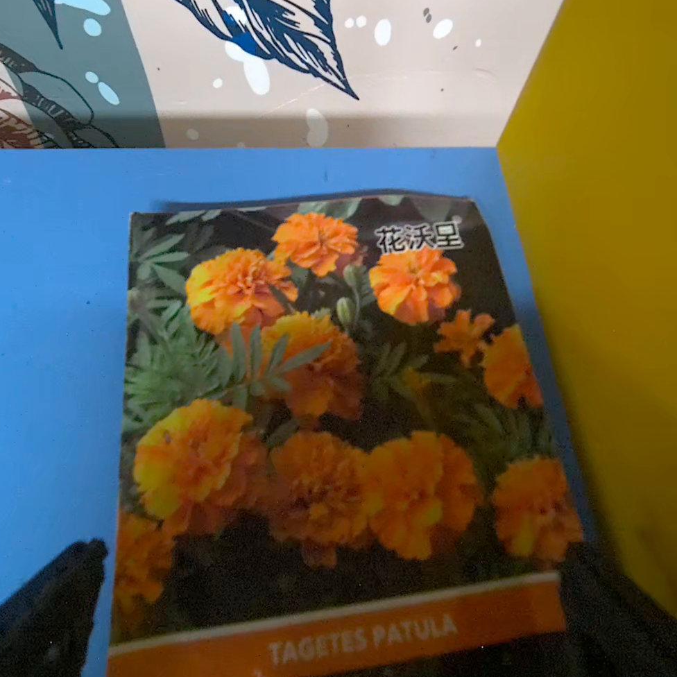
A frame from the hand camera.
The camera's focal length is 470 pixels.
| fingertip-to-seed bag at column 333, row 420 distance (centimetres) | 3 |
